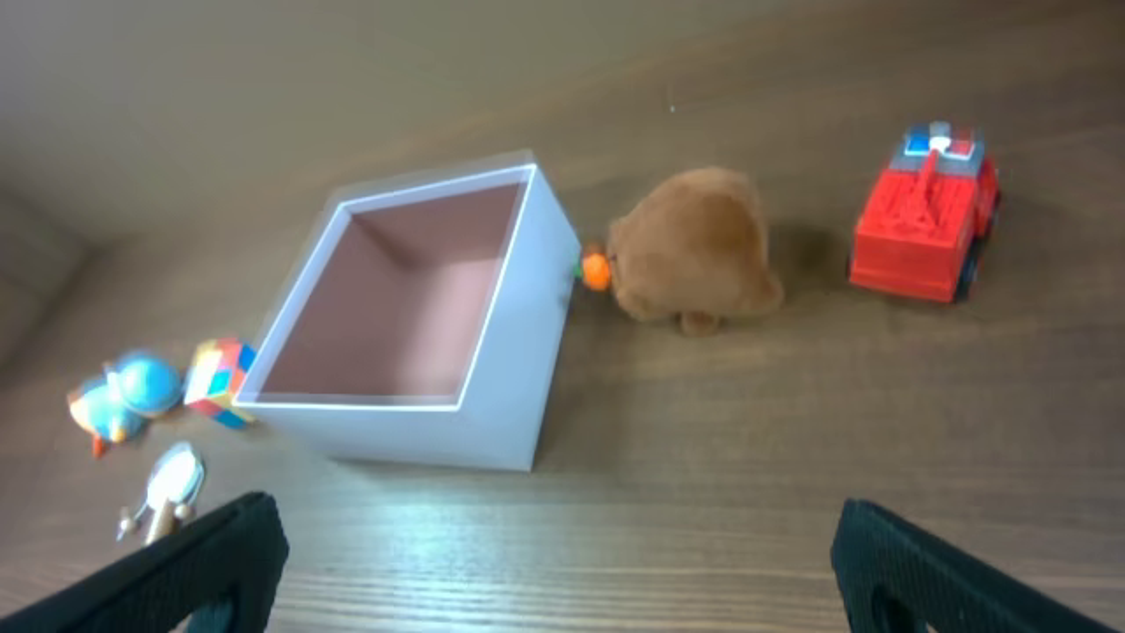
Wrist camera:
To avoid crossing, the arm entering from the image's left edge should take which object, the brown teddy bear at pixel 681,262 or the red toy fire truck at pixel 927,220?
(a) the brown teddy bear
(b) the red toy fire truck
(a) the brown teddy bear
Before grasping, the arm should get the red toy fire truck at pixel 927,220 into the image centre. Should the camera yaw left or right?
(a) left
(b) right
(b) right
